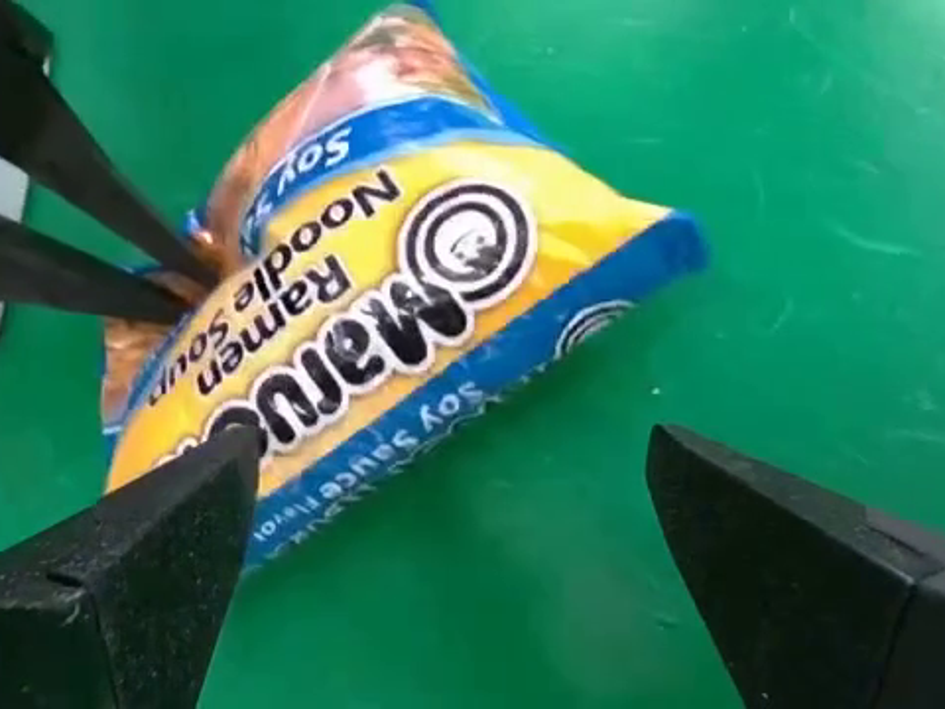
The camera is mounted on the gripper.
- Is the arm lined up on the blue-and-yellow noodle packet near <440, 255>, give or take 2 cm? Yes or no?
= No.
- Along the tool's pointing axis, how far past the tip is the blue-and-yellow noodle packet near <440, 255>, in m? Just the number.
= 0.015
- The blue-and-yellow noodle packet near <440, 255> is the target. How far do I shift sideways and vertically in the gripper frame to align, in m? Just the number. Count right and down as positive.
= (-0.005, -0.033)
